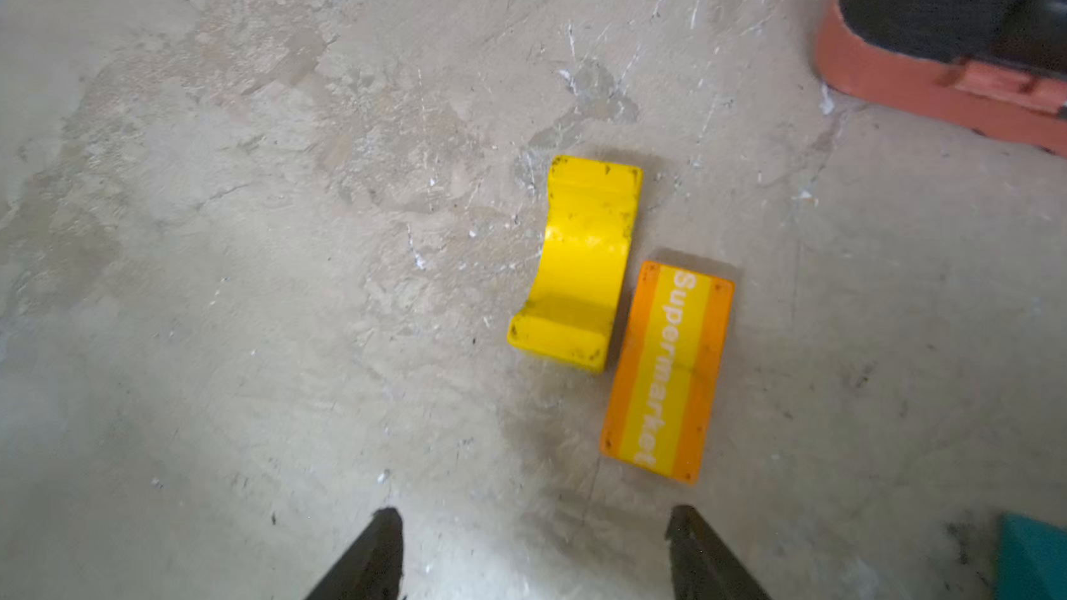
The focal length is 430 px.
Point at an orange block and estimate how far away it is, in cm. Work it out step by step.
Pixel: (658, 414)
Edges: (647, 468), (691, 271)
Size in pixels = sqrt((691 - 647)**2 + (468 - 271)**2) = 202 px
Actual size ~ 5.7 cm
Distance from the camera = focal length * actual size / size in pixels = 430 * 5.7 / 202 = 12.1 cm
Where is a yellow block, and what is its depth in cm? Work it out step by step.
Pixel: (561, 327)
Edges: (554, 359), (596, 162)
Size in pixels = sqrt((596 - 554)**2 + (359 - 162)**2) = 201 px
Actual size ~ 5.7 cm
Distance from the camera = focal length * actual size / size in pixels = 430 * 5.7 / 201 = 12.2 cm
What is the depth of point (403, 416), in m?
0.153
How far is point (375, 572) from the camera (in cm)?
8.2
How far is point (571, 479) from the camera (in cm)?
13.9
